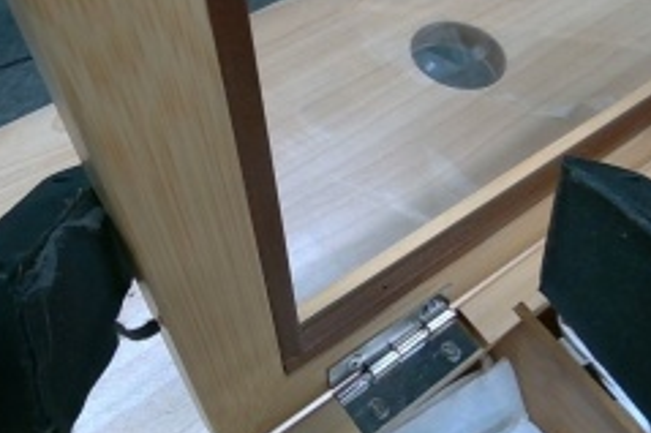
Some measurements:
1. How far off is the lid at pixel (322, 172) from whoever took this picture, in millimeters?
approx. 261 millimeters
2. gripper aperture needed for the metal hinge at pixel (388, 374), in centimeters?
approx. 2 centimeters
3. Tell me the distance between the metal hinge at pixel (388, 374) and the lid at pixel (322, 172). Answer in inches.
approx. 5 inches
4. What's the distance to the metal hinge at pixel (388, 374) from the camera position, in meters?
approx. 0.14 meters
